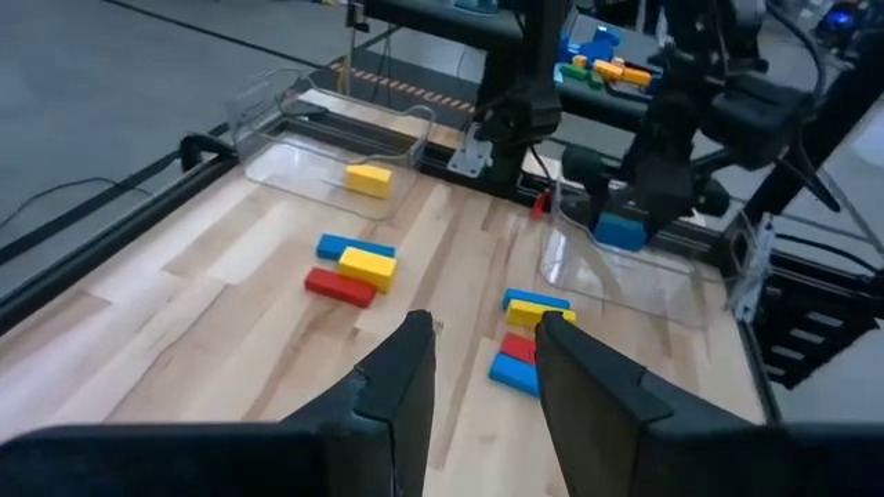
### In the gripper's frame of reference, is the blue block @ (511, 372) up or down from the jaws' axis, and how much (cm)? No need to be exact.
Move the gripper 21 cm down.

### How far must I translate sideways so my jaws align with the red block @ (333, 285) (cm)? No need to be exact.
Estimate: 13 cm left.

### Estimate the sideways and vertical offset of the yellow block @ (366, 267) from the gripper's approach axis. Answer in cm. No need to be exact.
It's 10 cm left and 13 cm down.

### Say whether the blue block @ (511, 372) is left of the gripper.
No

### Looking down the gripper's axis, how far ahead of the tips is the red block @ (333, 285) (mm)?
Estimated 352 mm.

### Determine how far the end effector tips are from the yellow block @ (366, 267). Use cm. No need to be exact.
Distance is 40 cm.

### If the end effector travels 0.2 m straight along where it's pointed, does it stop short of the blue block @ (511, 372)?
Yes

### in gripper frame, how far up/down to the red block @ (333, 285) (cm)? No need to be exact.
Shift 15 cm down.

